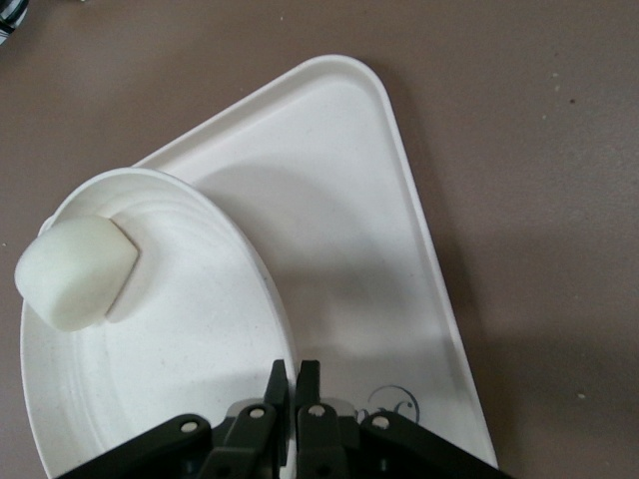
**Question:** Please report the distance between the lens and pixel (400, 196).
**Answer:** Looks like 17.6 centimetres.

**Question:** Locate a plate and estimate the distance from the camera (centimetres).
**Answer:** (171, 389), 21.6 centimetres

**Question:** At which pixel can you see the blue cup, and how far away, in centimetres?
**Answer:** This photo doesn't show any blue cup.

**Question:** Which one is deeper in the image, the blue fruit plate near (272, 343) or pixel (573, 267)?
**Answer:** I don't see any blue fruit plate in this image.

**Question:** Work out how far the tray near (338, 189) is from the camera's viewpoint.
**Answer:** It's roughly 19.0 centimetres from the lens.

